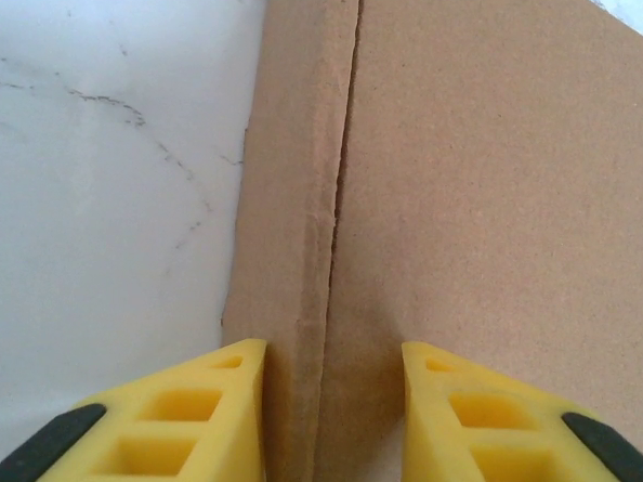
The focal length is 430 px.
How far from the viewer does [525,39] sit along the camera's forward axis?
0.470 feet

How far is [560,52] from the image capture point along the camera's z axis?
152 mm

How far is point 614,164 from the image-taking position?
0.530 feet

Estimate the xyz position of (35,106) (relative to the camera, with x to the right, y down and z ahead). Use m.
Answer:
(-0.071, -0.033, 0.105)

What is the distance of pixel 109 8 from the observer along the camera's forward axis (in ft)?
0.370

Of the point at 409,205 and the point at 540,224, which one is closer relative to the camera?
the point at 409,205

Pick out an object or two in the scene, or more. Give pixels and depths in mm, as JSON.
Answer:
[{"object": "box", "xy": [504, 191], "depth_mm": 133}]

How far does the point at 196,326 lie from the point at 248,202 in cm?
3.8

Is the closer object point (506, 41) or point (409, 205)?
point (409, 205)

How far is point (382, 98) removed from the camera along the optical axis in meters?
0.112

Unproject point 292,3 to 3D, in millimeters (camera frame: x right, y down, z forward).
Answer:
(-8, -64, 113)

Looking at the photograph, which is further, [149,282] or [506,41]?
[506,41]

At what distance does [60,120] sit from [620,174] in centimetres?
19.3

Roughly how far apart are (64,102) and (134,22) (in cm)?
3.0

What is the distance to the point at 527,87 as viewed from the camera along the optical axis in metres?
0.141

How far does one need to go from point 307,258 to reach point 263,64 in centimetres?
6.9

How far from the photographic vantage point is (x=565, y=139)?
0.488ft

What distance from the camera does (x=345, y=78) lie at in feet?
0.328
